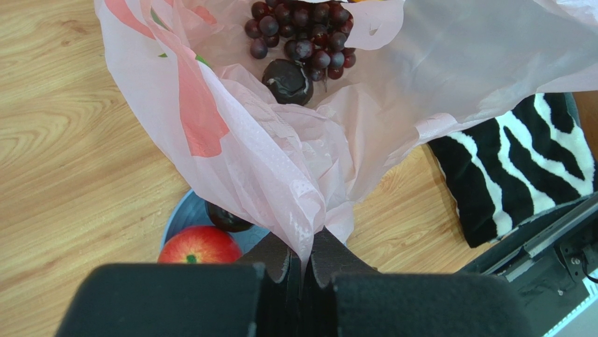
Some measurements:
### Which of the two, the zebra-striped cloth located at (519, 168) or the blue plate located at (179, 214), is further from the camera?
zebra-striped cloth

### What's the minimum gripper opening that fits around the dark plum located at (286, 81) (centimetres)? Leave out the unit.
5.7

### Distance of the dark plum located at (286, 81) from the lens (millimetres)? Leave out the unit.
319

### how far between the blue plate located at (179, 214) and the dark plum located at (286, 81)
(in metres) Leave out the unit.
0.178

